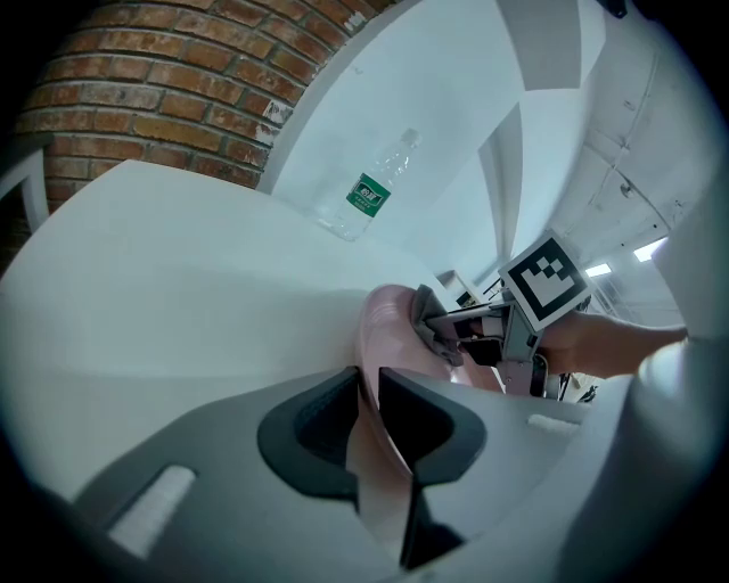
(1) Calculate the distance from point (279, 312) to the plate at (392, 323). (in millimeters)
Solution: 128 mm.
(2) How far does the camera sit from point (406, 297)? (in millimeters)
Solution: 226 mm.
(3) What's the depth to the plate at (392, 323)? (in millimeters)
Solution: 205 mm.
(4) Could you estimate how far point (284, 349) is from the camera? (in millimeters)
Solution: 115 mm.
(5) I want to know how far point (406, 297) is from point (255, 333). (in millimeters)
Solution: 178 mm.
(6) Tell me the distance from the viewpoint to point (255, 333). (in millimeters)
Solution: 108 mm.
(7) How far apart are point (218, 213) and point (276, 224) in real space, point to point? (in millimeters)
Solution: 77 mm.
